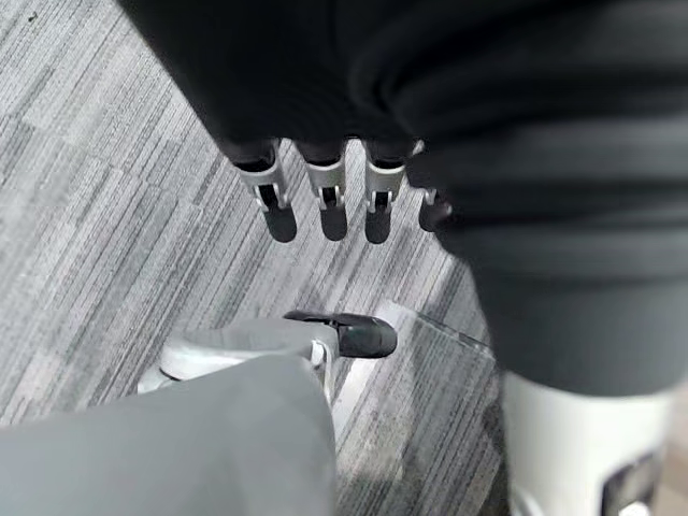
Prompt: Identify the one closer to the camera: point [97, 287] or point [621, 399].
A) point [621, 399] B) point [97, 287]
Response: A

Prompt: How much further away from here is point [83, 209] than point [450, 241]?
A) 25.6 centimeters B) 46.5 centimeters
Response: B

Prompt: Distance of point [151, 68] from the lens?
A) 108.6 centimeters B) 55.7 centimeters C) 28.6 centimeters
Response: B

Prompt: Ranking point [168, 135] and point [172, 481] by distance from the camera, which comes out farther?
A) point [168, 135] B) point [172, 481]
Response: A

